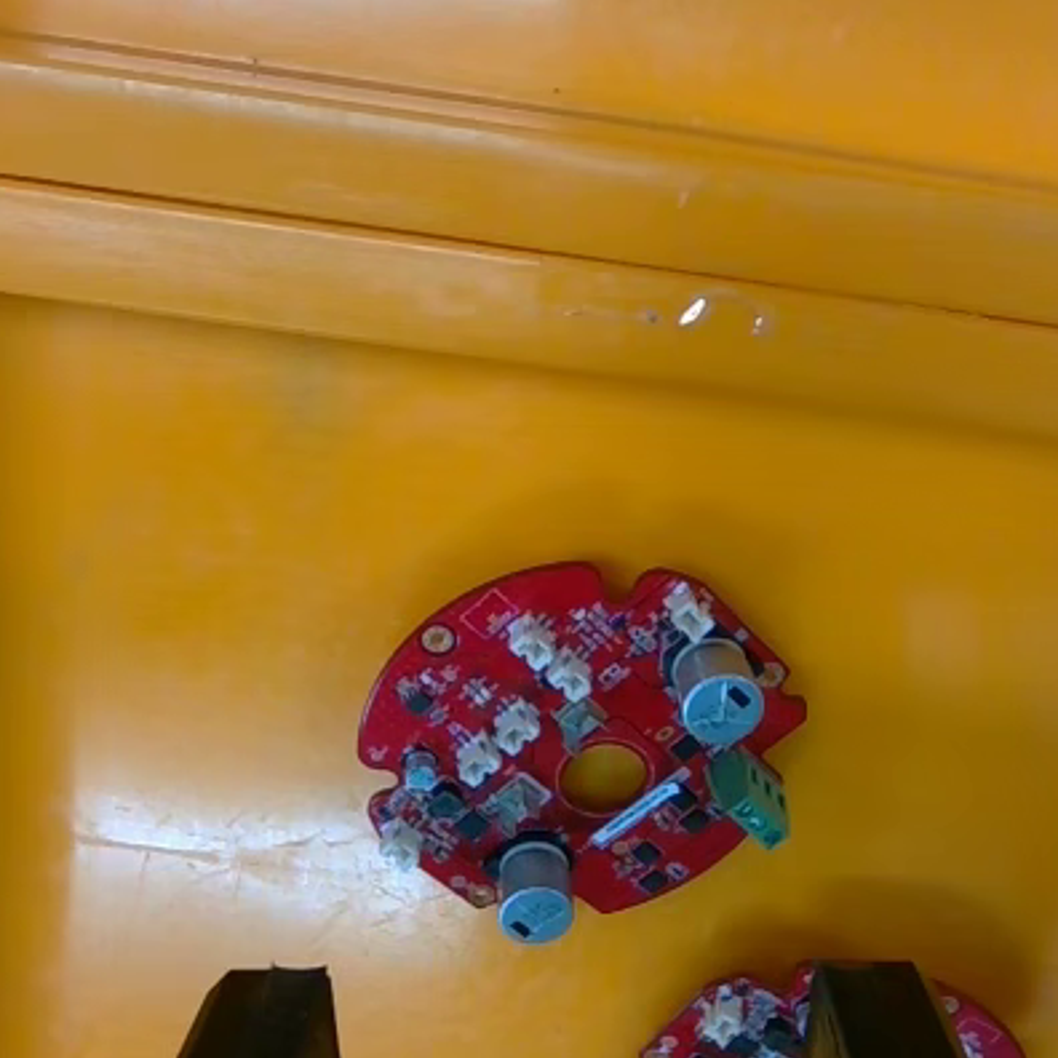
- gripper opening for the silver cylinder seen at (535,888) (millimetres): 15
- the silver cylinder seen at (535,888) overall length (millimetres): 21
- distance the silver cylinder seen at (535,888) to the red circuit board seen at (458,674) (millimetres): 49
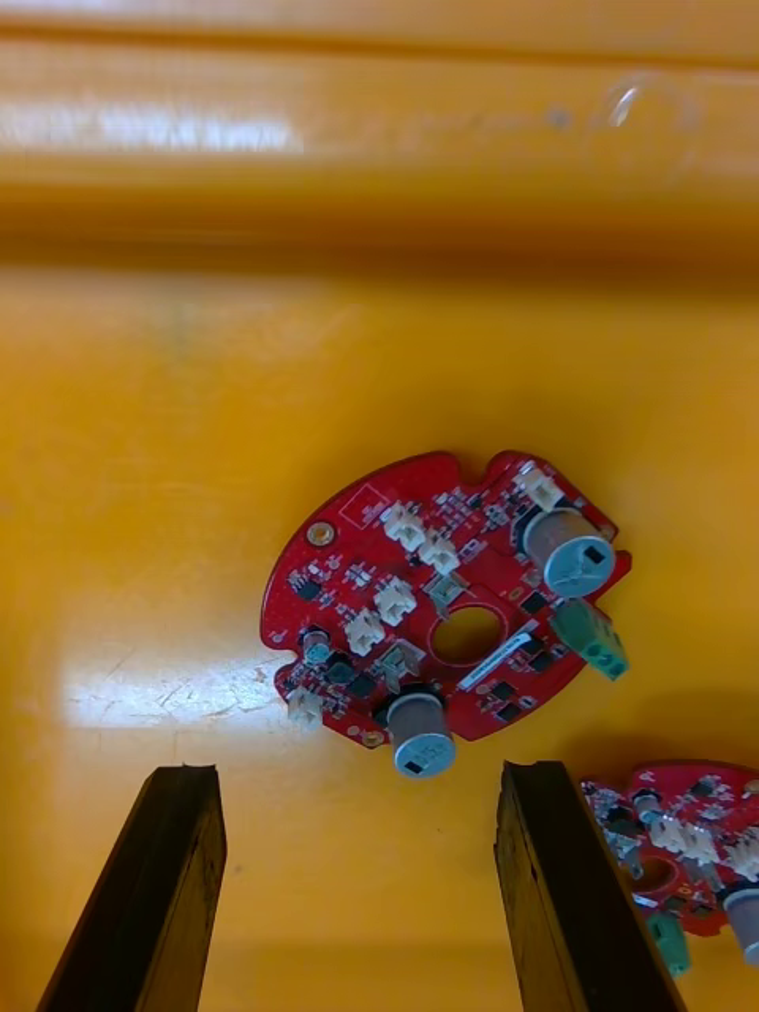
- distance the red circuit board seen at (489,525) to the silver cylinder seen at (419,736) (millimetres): 56
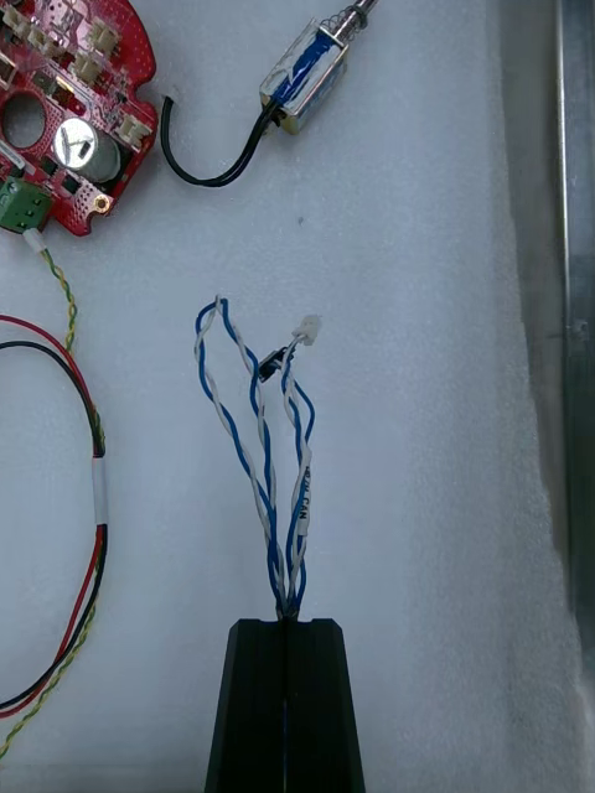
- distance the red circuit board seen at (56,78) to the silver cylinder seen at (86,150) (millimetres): 36
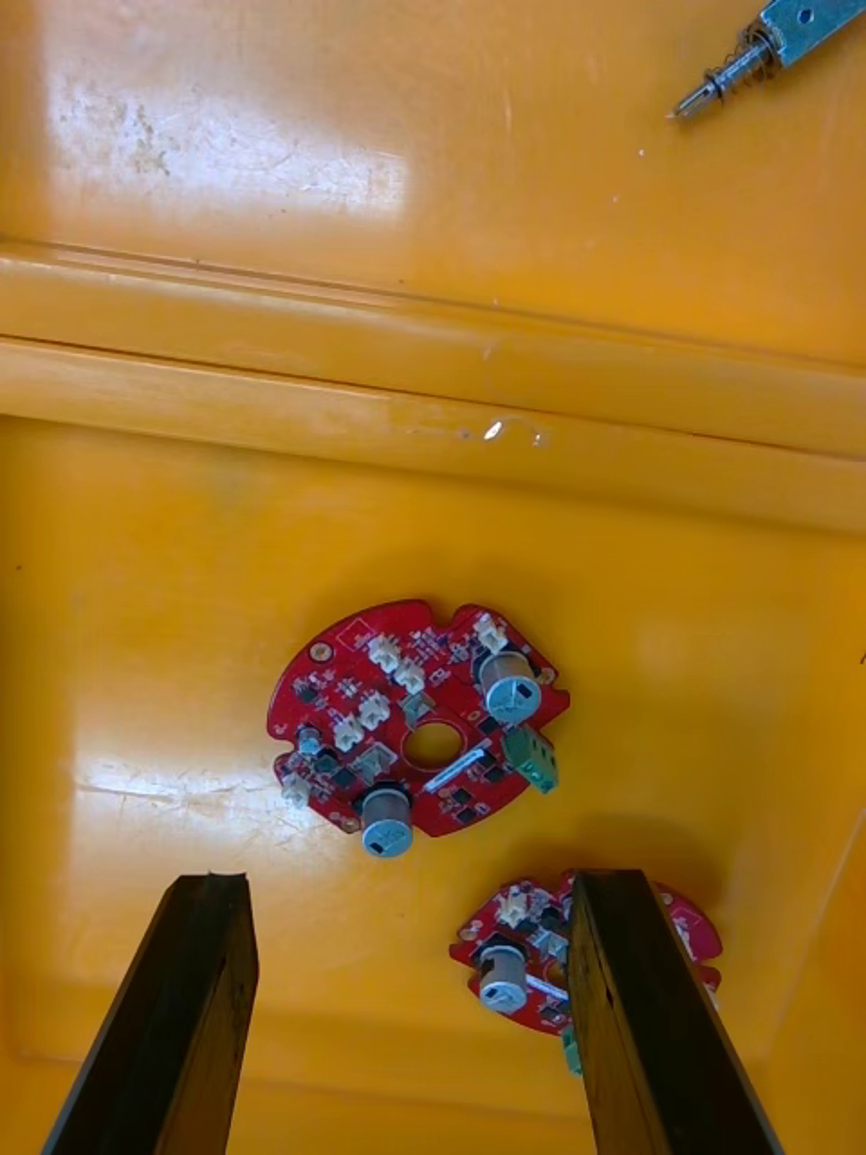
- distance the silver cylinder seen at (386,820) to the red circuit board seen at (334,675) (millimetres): 49
